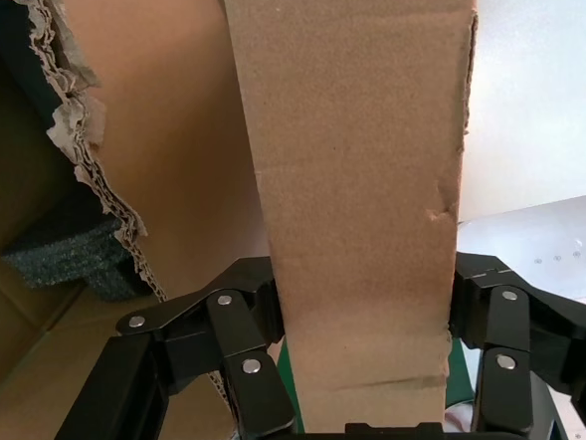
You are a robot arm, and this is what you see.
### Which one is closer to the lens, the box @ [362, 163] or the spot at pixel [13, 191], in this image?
box @ [362, 163]

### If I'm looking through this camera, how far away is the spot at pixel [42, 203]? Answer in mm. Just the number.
479

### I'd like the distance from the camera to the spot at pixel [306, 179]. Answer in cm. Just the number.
11.7

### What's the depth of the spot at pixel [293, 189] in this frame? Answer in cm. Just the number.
11.9

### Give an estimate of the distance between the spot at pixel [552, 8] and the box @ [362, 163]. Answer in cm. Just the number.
26.6

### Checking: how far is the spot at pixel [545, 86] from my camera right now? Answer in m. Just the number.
0.306

